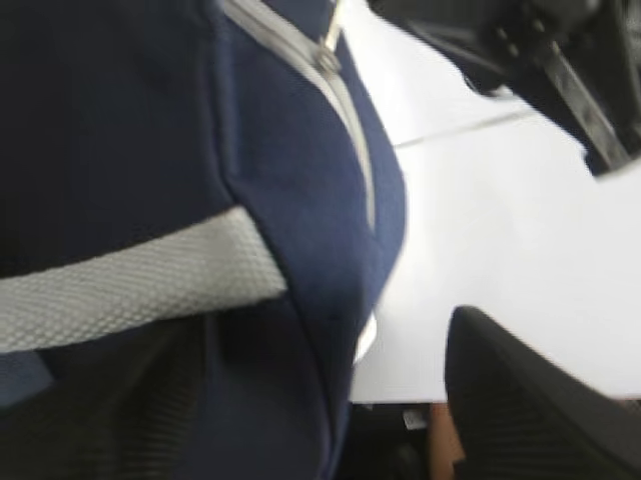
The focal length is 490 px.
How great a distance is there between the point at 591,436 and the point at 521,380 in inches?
0.71

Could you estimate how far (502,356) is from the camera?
0.09m

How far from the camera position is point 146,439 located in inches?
3.09

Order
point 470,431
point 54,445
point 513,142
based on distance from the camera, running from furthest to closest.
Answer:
point 513,142, point 470,431, point 54,445

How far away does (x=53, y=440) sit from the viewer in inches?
2.39

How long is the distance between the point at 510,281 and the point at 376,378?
277 mm

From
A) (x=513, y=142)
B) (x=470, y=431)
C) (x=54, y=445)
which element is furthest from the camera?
(x=513, y=142)

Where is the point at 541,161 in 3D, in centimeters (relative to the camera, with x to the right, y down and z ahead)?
(30.6, -8.6, 68.7)

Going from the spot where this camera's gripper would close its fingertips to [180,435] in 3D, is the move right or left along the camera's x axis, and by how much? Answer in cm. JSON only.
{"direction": "left", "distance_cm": 2.9}

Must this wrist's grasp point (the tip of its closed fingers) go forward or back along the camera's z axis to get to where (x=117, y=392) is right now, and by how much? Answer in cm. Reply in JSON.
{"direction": "back", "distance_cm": 4.5}

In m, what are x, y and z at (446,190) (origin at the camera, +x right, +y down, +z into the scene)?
(0.188, -0.050, 0.737)

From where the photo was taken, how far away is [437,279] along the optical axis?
0.77 metres

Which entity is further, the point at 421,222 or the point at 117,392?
the point at 421,222

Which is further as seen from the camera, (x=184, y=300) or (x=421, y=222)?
(x=421, y=222)

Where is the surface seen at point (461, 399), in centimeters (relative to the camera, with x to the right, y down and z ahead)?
(2.9, 3.7, 10.3)

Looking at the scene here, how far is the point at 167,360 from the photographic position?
3.49 inches

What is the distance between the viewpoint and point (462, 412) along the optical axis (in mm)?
103

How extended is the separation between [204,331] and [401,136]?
0.67 metres

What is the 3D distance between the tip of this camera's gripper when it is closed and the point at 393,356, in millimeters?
731

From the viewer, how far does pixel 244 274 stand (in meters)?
0.10

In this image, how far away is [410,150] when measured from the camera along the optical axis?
74.4cm

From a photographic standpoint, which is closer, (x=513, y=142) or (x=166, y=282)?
(x=166, y=282)

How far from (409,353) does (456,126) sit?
0.37 m

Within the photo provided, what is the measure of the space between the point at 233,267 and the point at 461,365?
0.05 metres

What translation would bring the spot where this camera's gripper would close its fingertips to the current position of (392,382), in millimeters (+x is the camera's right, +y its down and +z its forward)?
(117, 234, 705)

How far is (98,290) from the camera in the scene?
10.3 cm

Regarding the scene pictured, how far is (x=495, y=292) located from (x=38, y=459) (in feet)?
2.46
